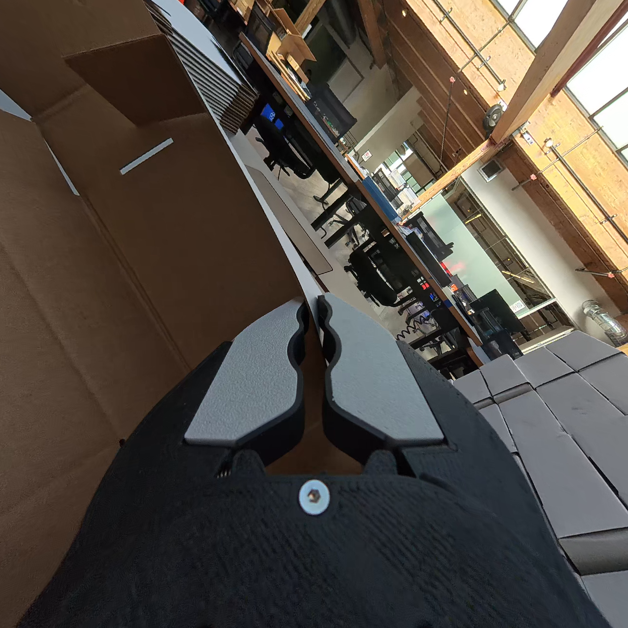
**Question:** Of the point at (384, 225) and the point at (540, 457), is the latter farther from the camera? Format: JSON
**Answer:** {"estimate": false}

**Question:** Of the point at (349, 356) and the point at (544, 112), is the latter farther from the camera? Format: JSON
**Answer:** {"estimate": true}

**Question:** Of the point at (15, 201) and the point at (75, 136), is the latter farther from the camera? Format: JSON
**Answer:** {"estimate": true}

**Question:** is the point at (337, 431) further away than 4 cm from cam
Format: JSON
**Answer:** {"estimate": true}

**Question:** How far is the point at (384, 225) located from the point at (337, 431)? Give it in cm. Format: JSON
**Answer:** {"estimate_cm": 170.7}

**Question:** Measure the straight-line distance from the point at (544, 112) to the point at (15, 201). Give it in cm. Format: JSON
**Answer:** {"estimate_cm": 728.2}

